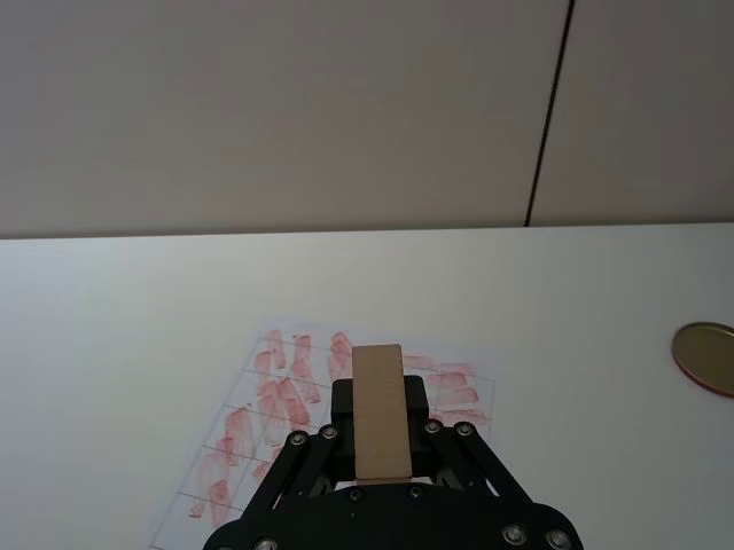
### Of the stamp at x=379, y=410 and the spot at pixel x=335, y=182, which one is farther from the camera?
spot at pixel x=335, y=182

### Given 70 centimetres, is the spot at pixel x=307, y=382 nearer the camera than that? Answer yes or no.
yes

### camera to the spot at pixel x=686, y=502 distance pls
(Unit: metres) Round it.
0.27

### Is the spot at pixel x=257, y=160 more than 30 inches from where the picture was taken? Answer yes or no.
no

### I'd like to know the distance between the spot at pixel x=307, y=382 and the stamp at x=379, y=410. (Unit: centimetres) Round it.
20

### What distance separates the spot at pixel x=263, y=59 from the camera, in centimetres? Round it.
36

